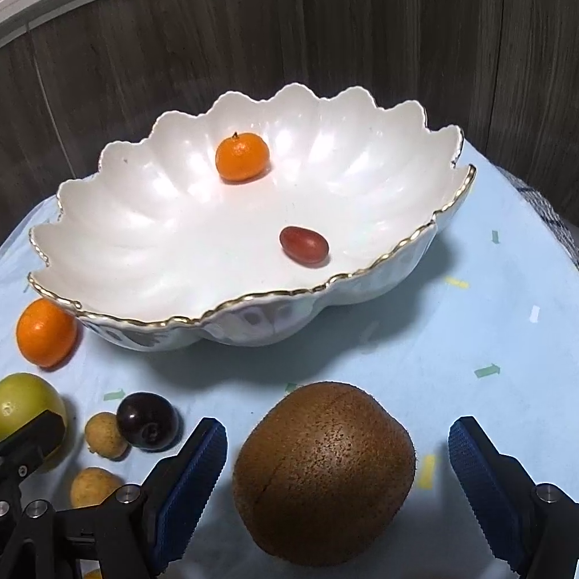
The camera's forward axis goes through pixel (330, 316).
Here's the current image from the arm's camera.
With the camera at the origin and axes x right, y down, z forward, what are the coordinates of the dark cherry in mm?
(-80, 40, 130)
Suppose the camera sits at the origin with axes x right, y down, z forward. Where, in mm, is the small mandarin?
(-76, -137, 255)
Using the camera axes x right, y down, z forward, what are the x, y, z coordinates of the brown kiwi in mm?
(-3, 39, 89)
